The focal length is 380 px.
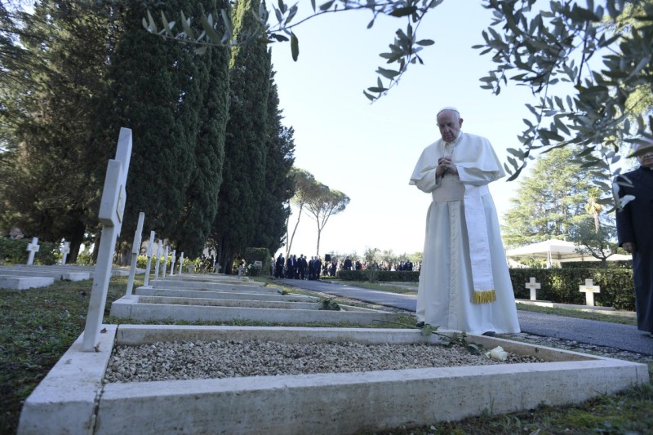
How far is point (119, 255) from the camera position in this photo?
1681cm

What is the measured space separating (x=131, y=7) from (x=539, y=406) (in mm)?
14368

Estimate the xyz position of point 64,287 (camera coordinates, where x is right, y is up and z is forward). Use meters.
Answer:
(-4.04, -1.08, 5.92)

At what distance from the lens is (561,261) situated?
24.6m

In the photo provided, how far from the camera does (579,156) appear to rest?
141 centimetres

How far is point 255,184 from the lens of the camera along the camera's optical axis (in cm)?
2008

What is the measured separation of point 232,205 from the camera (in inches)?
761

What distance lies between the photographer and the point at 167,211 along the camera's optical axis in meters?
13.5

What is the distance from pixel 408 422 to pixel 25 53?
1027 cm

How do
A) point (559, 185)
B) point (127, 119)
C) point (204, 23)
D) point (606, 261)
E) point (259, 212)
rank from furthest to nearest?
point (559, 185) > point (259, 212) > point (606, 261) > point (127, 119) > point (204, 23)

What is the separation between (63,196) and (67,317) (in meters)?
15.1

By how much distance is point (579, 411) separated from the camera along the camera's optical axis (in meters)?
1.62

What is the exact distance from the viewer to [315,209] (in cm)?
4284

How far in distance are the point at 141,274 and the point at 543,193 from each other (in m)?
39.0

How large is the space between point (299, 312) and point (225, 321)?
2.40 ft

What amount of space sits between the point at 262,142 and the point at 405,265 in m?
16.4

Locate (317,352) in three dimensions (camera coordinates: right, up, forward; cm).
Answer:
(-6, -82, 232)

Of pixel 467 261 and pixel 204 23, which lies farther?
pixel 467 261

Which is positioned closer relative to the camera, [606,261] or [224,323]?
[224,323]

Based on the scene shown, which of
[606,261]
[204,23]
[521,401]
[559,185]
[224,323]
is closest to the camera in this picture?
[204,23]

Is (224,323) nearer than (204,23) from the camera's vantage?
No

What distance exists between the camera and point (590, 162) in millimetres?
1404

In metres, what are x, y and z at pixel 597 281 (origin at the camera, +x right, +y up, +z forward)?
(7.82, -1.84, 11.12)
